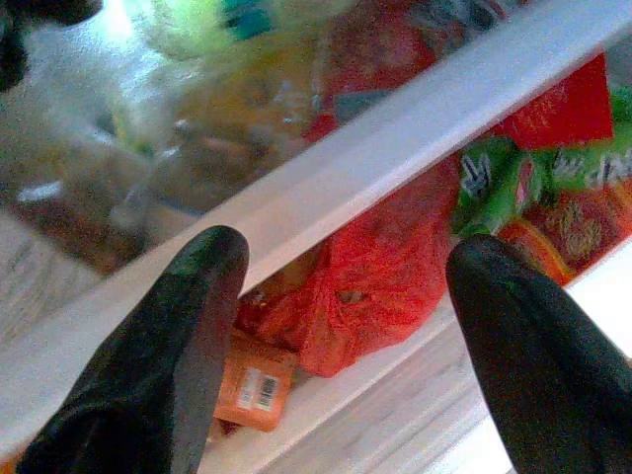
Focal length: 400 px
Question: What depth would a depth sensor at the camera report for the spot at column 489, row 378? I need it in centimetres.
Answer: 8.4

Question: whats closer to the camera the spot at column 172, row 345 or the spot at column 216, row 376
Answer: spot at column 172, row 345

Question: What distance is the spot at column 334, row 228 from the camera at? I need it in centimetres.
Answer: 13.2

